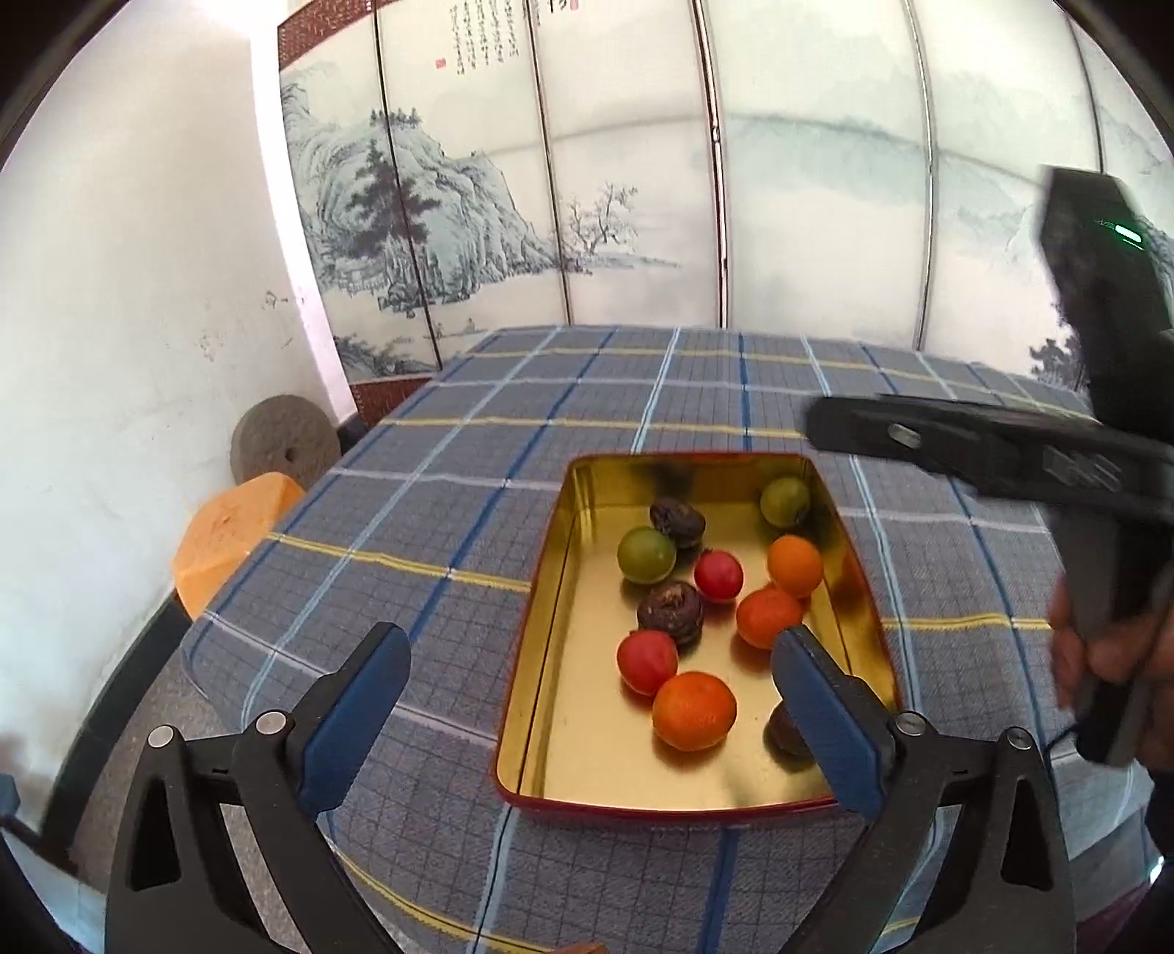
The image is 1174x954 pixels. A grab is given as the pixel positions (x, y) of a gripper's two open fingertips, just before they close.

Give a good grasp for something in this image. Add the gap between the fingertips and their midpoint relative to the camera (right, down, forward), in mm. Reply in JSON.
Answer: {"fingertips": [[604, 572], [716, 532]], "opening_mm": 83, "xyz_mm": [49, 37, 293]}

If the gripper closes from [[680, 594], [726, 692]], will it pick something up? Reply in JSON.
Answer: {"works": false, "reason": "finger_hits_object"}

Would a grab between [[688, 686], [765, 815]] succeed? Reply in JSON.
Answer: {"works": false, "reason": "blocked"}

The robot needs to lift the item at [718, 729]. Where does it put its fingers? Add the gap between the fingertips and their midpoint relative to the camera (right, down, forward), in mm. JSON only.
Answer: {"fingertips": [[632, 711], [752, 730]], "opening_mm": 61, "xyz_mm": [51, 111, 197]}

